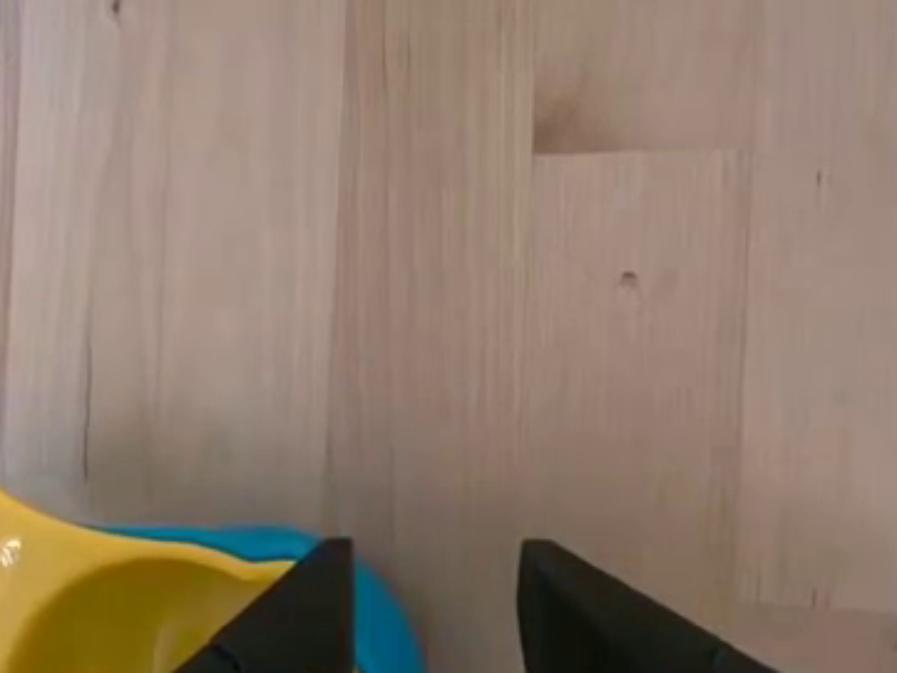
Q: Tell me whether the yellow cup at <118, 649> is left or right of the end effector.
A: left
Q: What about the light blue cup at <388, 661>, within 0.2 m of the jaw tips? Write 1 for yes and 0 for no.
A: 1
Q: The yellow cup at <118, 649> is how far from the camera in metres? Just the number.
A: 0.169
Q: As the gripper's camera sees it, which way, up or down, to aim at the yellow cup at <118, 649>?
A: down
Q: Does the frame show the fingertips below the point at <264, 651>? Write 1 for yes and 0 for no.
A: 0
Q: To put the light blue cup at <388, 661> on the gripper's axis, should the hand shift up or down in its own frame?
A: down
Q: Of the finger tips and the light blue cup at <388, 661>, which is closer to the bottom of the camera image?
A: the light blue cup at <388, 661>
